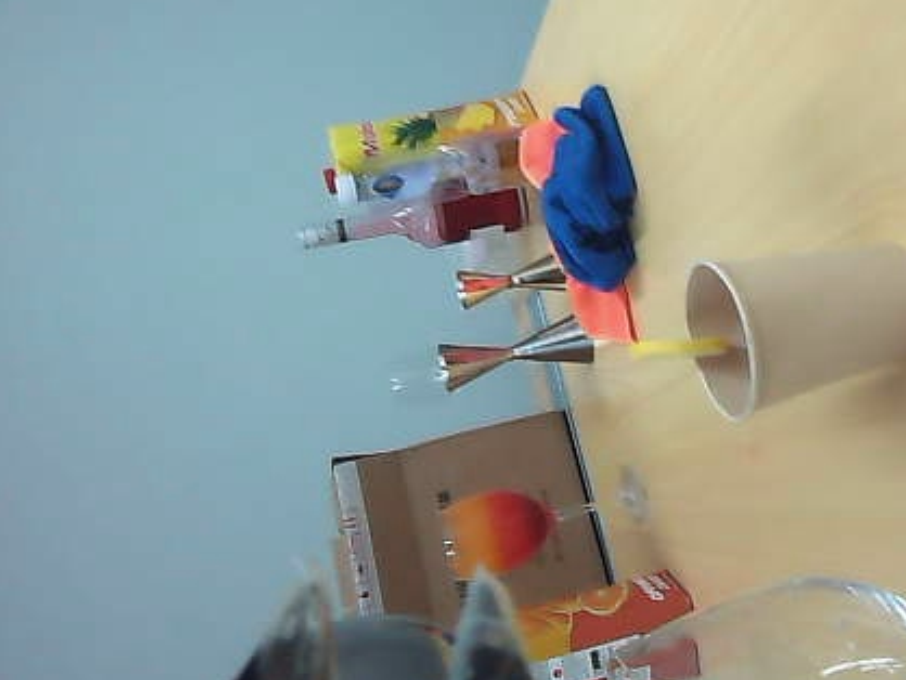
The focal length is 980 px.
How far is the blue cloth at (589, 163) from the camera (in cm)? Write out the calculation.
True size ≈ 17.2 cm
Edges: (589, 87), (589, 284)
Size in pixels = 284 − 87 = 197 px
Distance = focal length × true size ÷ size in pixels = 980 × 17.2 ÷ 197 = 85.6 cm
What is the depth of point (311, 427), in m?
2.02
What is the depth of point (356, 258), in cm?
216.1
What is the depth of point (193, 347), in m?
2.03
